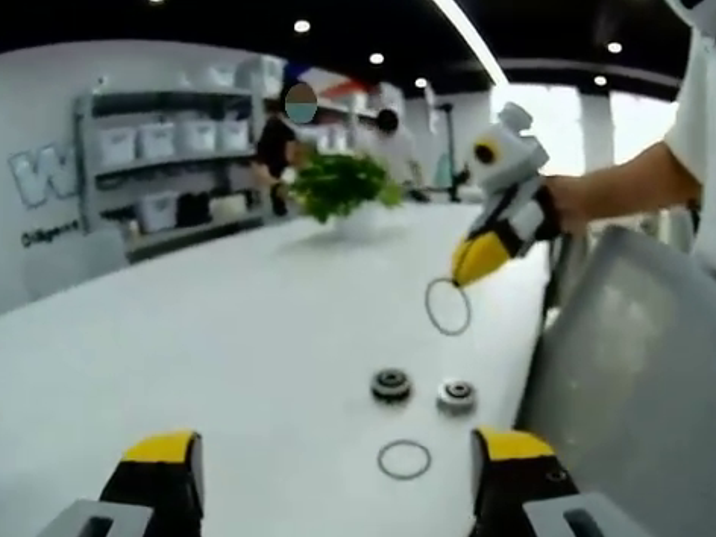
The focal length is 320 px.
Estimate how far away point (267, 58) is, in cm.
237.2
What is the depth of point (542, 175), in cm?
23.8
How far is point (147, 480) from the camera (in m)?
0.070
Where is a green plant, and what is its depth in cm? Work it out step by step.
Pixel: (334, 184)
Edges: (293, 194), (386, 172)
Size in pixels = √((386 − 293)² + (194 − 172)²) = 96 px
True size ≈ 30.3 cm
Distance = focal length × true size / size in pixels = 320 × 30.3 / 96 = 101.0 cm
